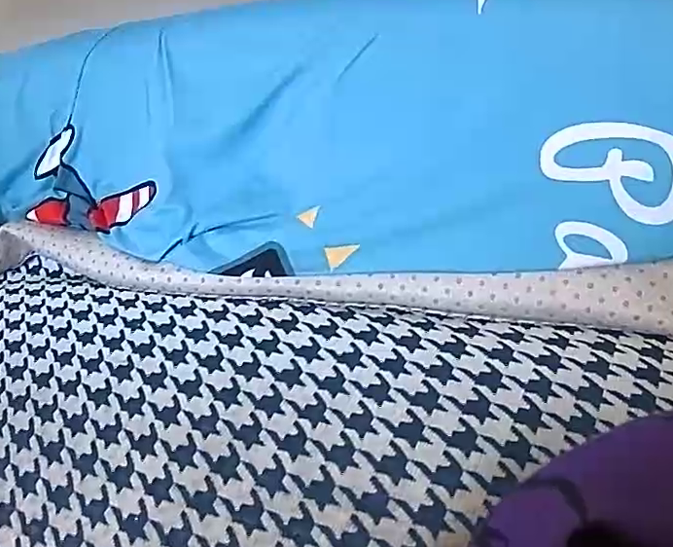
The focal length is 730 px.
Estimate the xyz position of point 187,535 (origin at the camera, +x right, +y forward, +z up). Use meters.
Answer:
(-0.065, 0.290, -0.110)

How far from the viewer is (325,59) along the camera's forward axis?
1.438 ft

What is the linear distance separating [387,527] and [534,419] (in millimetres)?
88

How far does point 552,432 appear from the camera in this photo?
30.6cm

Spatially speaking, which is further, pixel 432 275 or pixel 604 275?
pixel 432 275

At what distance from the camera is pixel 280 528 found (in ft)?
0.942

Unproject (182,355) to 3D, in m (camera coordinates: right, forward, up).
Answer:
(-0.089, 0.411, -0.046)

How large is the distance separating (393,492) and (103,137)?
36.3 centimetres

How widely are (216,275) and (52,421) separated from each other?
142mm

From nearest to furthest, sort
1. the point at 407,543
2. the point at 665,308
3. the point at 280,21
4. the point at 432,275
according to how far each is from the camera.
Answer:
the point at 407,543, the point at 665,308, the point at 432,275, the point at 280,21

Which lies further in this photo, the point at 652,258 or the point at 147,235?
the point at 147,235

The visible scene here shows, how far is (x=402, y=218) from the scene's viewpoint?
16.35 inches

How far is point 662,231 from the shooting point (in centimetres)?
35.5

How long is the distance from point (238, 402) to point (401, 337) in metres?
0.095

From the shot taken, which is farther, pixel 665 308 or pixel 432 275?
pixel 432 275

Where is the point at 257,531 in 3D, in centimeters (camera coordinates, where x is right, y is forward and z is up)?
(-3.4, 28.7, -10.6)

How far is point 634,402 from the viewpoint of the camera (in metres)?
0.313

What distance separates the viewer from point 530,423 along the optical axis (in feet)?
1.031

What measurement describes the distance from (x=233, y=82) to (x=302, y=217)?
10.7 centimetres

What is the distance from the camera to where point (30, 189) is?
569 millimetres

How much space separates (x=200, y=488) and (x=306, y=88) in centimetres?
25.2

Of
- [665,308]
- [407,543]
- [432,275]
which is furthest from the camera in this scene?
[432,275]

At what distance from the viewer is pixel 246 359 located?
39.6cm
